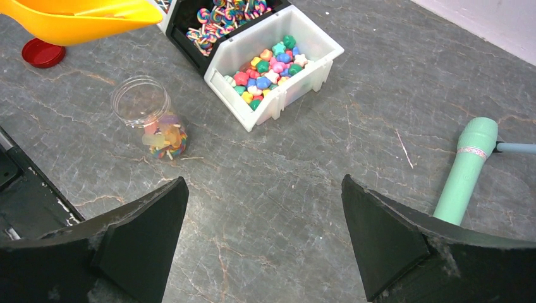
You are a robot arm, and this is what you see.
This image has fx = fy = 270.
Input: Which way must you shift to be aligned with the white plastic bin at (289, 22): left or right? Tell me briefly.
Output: I'm going with right.
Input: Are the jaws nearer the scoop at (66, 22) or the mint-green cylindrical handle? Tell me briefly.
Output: The nearer one: the scoop.
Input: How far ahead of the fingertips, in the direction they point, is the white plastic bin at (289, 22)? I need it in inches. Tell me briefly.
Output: 14.4 inches along the approach axis.
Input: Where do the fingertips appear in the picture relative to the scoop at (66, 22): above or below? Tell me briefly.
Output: In the picture, the fingertips are below the scoop at (66, 22).
